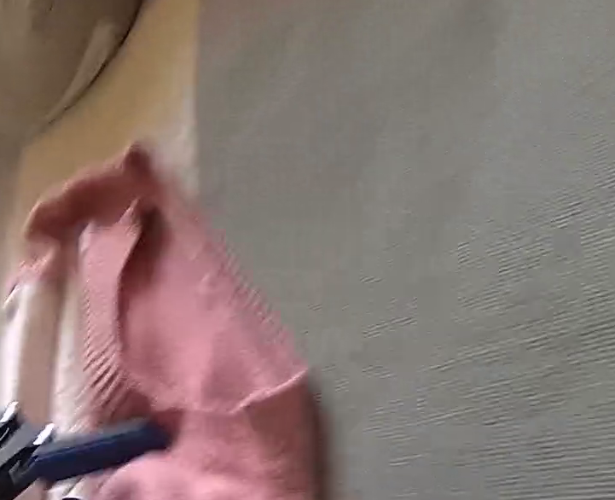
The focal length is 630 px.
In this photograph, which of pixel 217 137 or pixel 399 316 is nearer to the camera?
pixel 399 316

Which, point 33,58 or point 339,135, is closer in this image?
point 339,135

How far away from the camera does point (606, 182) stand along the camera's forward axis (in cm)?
16.5

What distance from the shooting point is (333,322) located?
23.2 cm

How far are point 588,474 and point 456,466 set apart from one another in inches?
1.68

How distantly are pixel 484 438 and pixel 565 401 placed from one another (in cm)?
2.8

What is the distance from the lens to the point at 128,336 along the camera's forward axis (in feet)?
0.887

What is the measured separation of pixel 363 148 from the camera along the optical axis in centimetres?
24.2

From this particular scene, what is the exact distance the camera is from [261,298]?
26.8 cm

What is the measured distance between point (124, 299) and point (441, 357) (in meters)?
0.156

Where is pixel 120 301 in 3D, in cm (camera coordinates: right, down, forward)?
(-8.5, 2.2, 28.1)

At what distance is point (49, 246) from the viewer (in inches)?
14.03

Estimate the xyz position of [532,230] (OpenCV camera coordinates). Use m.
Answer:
(0.066, -0.007, 0.180)

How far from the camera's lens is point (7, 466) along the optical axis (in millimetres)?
216

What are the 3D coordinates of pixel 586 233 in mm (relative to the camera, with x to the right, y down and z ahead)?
(78, -7, 167)

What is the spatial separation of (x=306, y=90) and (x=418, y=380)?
142 mm

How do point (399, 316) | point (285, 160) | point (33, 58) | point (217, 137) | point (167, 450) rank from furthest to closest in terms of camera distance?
1. point (33, 58)
2. point (217, 137)
3. point (285, 160)
4. point (167, 450)
5. point (399, 316)

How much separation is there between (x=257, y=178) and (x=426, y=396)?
0.137 m

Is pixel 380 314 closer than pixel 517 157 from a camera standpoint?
No

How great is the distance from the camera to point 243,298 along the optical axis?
0.870 ft

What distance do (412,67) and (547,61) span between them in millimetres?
57

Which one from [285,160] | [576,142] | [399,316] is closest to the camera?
[576,142]

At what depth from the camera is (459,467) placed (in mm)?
177
